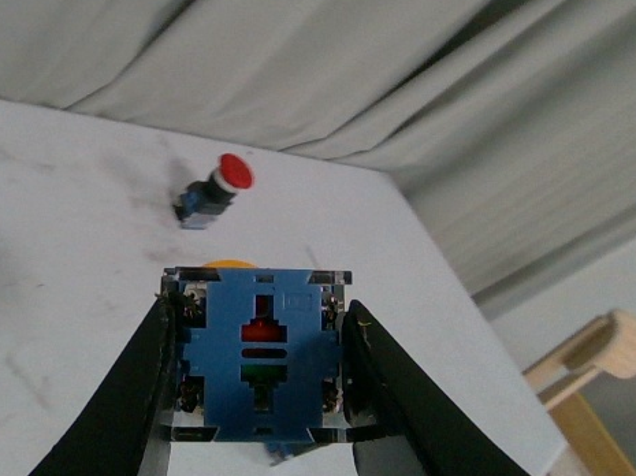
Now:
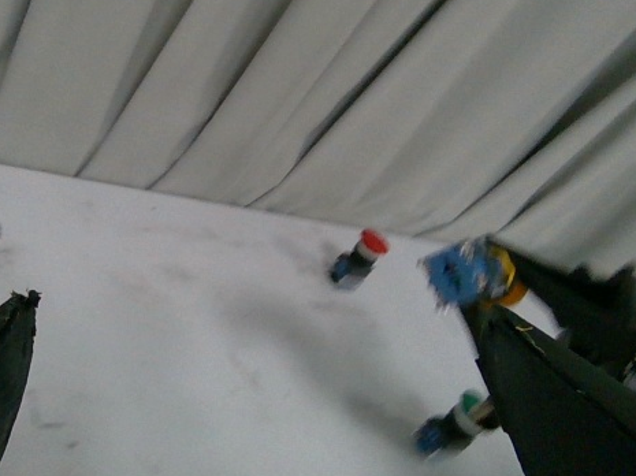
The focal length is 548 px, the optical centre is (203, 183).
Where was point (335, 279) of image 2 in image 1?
[181, 217]
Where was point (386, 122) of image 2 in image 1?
[268, 7]
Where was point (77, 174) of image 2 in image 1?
out of view
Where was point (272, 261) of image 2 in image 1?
[95, 193]
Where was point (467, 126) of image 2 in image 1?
[366, 24]
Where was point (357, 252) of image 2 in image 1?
[213, 181]
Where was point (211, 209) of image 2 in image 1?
[9, 113]
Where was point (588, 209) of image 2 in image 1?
[461, 131]
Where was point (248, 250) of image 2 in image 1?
[59, 177]
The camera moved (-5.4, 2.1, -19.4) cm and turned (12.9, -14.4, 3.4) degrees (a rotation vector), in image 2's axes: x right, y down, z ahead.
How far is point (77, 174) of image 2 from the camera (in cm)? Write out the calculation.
Match in image 1: out of view, so can't triangulate
Depth by eye ≈ 57.9 cm
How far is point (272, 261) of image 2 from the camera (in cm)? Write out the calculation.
Match in image 1: (95, 193)
Lens distortion: small
Corrected for the turn = (95, 193) rotated by (-12.9, 14.4, -3.4) degrees = (238, 321)
Parallax in y = 321 - 261 = 60 px
Pixels from centre = 321 - 183 = 138 px
Depth = (focal length * move down - pixels from centre * move ahead) / parallax = (548 * 2.1 - 138 * (-19.4)) / 60 = (1150.8 - (-2677.2)) / 60 = 3828 / 60 = 63.8 cm
